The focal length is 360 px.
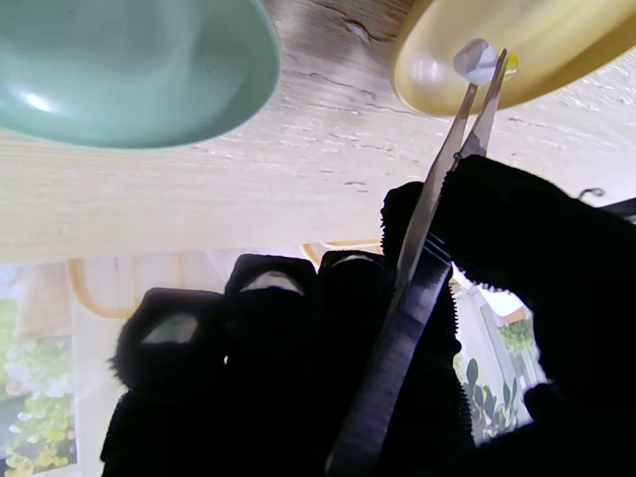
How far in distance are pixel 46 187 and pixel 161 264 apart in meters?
0.262

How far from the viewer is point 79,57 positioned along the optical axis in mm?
117

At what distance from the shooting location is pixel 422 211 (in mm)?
94

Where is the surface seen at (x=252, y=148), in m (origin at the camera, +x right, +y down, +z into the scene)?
(-0.037, -0.051, 0.209)

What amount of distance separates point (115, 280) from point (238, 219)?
0.200 m

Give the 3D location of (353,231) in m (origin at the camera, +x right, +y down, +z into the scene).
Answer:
(0.049, -0.010, 0.496)

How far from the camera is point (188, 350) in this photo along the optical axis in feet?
0.266

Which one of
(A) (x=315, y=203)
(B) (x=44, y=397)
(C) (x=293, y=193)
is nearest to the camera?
(C) (x=293, y=193)

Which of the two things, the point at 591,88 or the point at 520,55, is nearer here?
the point at 520,55

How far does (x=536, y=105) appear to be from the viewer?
205 millimetres

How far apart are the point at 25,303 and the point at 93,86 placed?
0.380 metres

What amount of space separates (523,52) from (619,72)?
0.083m

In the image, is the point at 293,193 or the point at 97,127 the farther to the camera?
the point at 293,193

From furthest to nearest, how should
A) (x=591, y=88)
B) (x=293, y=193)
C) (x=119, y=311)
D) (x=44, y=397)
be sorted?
(x=119, y=311)
(x=44, y=397)
(x=293, y=193)
(x=591, y=88)

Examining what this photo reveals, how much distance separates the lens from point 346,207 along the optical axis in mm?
367

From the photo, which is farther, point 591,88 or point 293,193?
point 293,193

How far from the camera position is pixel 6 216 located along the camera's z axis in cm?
25.4

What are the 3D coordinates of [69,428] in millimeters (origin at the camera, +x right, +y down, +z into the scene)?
(-250, 192, 377)

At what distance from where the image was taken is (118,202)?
0.855 ft

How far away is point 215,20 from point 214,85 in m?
0.028

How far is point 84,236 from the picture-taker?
1.073 ft

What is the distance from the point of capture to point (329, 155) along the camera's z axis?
0.233 m

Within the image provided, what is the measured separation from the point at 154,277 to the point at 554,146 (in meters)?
0.451
